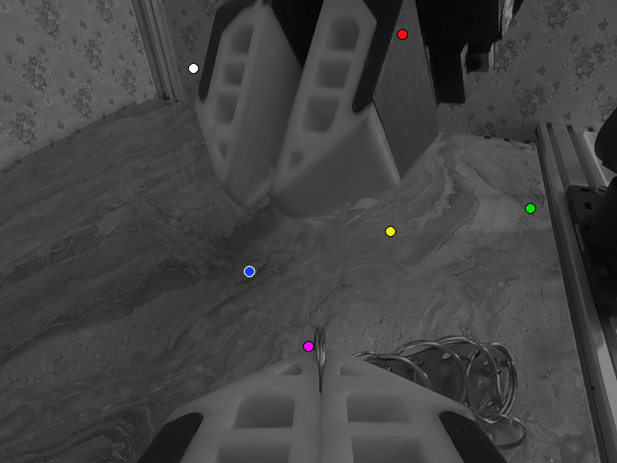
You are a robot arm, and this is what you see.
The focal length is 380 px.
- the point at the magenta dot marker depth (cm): 29.5
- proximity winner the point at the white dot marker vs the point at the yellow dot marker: point at the yellow dot marker
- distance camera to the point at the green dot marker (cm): 42.9
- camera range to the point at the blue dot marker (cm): 36.3
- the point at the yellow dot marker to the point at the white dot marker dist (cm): 61.0
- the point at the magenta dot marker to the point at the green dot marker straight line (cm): 30.8
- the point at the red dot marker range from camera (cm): 10.0
